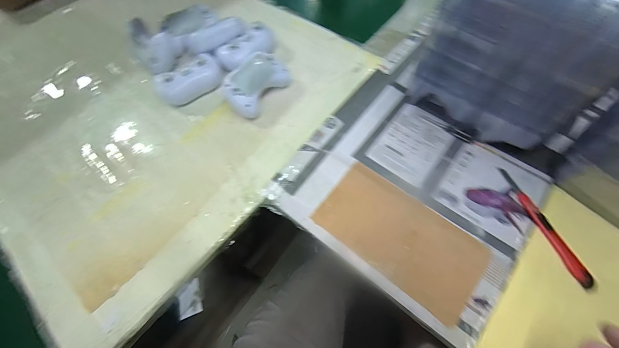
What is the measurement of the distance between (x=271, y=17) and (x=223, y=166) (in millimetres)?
343

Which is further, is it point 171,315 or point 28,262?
point 171,315

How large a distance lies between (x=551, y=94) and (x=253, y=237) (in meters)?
0.722

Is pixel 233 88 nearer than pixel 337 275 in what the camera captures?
Yes

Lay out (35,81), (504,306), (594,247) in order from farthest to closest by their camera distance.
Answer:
(35,81), (594,247), (504,306)

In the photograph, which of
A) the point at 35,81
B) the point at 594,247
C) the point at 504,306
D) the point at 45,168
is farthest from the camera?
the point at 35,81

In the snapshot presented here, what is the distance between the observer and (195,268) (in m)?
0.344

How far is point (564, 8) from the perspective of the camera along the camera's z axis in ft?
0.838

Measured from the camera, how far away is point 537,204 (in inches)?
14.22

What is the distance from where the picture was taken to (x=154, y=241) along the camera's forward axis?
0.360 m

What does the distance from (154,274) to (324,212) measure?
0.758ft

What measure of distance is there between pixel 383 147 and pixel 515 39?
0.194 meters

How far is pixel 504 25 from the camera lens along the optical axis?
0.284 m

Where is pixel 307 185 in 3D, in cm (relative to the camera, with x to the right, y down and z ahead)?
(-0.3, 1.6, 38.8)

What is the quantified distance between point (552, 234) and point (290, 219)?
13.33 inches

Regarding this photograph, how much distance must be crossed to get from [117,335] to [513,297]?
460mm

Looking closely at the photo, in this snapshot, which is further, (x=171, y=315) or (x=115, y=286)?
(x=171, y=315)

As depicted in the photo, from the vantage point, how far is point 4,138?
0.471m

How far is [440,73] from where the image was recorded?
36.6 centimetres

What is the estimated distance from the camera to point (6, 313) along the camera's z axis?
0.489 metres

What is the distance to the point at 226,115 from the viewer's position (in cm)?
44.1

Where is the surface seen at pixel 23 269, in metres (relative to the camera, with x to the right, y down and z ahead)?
(-0.385, 0.129, 0.362)

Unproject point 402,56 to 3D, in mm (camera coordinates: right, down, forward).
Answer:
(169, -213, 487)
